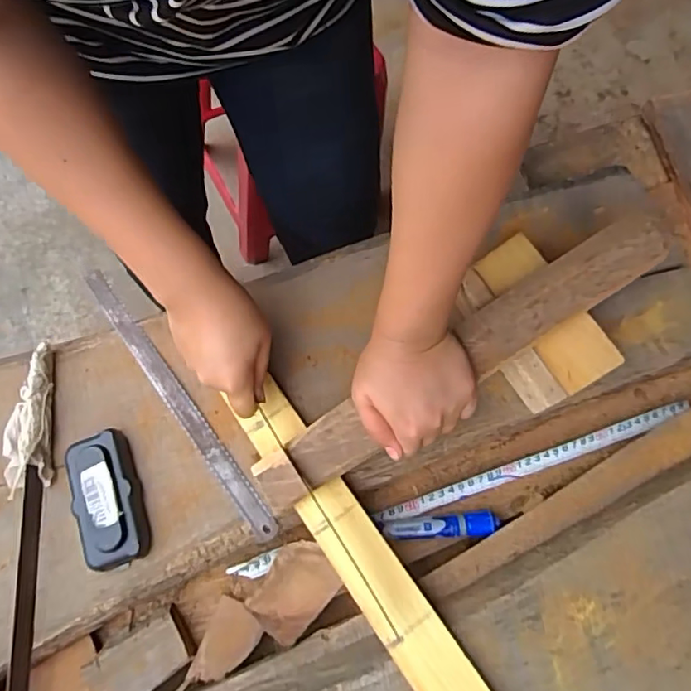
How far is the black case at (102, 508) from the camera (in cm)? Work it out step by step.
Endpoints: (91, 437), (123, 565)
True size ≈ 11.0 cm
Size in the image = √((123 − 91)² + (565 − 437)²) = 132 px
Focal length ≈ 560 px
Depth = focal length × true size ÷ size in the image = 560 × 11.0 ÷ 132 = 46.7 cm
